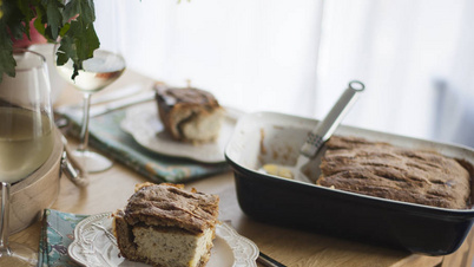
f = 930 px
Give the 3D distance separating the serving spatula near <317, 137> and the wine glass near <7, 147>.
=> 39.6 cm.
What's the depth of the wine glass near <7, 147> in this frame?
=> 80.5 cm.
